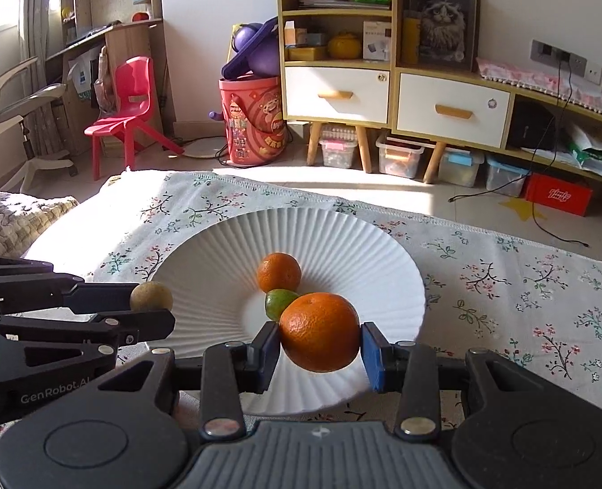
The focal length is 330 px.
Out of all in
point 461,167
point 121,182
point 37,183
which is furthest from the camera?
point 37,183

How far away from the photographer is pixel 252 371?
0.09m

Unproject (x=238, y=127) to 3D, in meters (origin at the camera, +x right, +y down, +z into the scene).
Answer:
(-0.250, -0.458, 1.239)

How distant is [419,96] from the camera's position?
37.14 inches

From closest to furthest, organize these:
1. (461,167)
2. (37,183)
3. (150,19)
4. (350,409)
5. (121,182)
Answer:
(350,409)
(121,182)
(461,167)
(150,19)
(37,183)

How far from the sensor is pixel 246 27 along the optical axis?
41.96 inches

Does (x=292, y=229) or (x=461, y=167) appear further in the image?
(x=461, y=167)

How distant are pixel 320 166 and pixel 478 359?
4.080 ft

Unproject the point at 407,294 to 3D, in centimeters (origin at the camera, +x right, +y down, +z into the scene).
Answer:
(7.7, 3.7, 23.2)

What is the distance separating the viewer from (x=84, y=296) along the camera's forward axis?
0.16 m

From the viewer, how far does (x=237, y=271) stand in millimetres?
294

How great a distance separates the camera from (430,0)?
90.7 cm

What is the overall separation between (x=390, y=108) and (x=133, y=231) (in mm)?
916

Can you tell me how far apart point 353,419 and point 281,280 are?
12.0 cm

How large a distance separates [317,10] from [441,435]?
116.8 centimetres

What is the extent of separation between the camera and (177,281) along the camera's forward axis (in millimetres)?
265

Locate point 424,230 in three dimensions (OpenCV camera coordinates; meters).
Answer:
(0.141, -0.016, 0.365)

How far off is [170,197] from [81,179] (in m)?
1.40

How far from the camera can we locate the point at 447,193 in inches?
43.12

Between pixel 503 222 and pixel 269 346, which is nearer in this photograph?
pixel 269 346

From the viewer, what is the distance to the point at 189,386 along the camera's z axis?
0.278 feet

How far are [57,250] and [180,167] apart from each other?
3.614 feet

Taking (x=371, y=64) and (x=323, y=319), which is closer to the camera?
(x=323, y=319)
